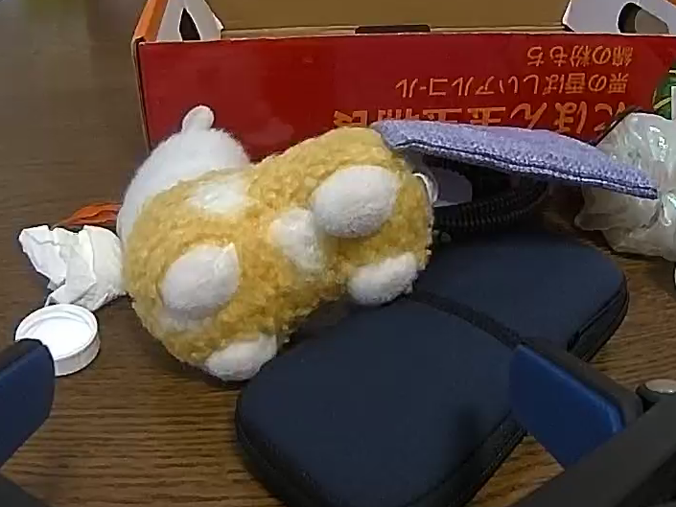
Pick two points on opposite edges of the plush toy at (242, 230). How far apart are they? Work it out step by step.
True size ≈ 9.2 cm
Edge pixels: (129, 293), (391, 150)
Size in pixels = √((391 - 129)² + (293 - 150)²) = 298 px
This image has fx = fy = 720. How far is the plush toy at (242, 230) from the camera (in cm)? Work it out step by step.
Depth = focal length · true size / size in pixels = 720 · 9.2 / 298 = 22.2 cm
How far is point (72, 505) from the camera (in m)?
0.186
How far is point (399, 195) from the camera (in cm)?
20.9
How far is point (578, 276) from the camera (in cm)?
22.8
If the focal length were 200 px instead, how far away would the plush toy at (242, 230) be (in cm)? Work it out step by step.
Depth = focal length · true size / size in pixels = 200 · 9.2 / 298 = 6.2 cm
